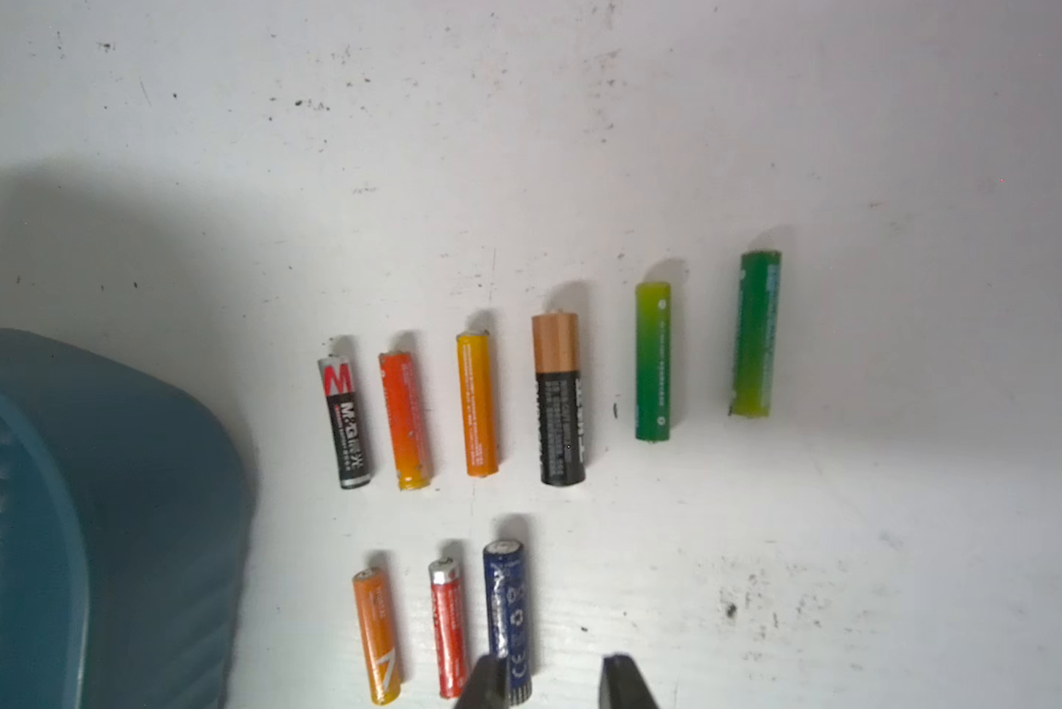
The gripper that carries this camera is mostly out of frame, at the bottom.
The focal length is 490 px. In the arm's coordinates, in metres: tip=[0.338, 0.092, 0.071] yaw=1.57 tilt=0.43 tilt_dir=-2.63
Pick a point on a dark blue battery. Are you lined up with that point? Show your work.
Dark blue battery: at (503, 555)
Spot straight below the gripper: (585, 552)
Offset right in the picture ≈ -0.025 m
Offset up in the picture ≈ 0.000 m
Picture right, in the arm's axes = (cos(yaw), sin(yaw)) = (cos(1.57), sin(1.57)) = (0.001, 1.000)
Picture up, in the arm's axes = (-sin(yaw), cos(yaw)) = (-1.000, 0.001)
Move = offset right × picture right + offset up × picture up = -0.025 × (0.001, 1.000) + 0.000 × (-1.000, 0.001) = (0.000, -0.025) m
New position = tip + move = (0.338, 0.092) + (0.000, -0.025) = (0.338, 0.067) m
Length of the move = √(0.000² + (-0.025)²) = 0.025 m
Lined up (within 0.02 m)? 0.025 ≥ 0.02, so no
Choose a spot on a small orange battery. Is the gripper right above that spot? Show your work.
Small orange battery: at (372, 585)
Spot straight below the gripper: (585, 552)
Offset right in the picture ≈ -0.073 m
Offset up in the picture ≈ -0.015 m
Picture right, in the arm's axes = (cos(yaw), sin(yaw)) = (cos(1.57), sin(1.57)) = (0.001, 1.000)
Picture up, in the arm's axes = (-sin(yaw), cos(yaw)) = (-1.000, 0.001)
Move = offset right × picture right + offset up × picture up = -0.073 × (0.001, 1.000) + (-0.015) × (-1.000, 0.001) = (0.015, -0.073) m
New position = tip + move = (0.338, 0.092) + (0.015, -0.073) = (0.353, 0.019) m
Length of the move = √(0.015² + (-0.073)²) = 0.075 m
Lined up (within 0.02 m)? 0.075 ≥ 0.02, so no
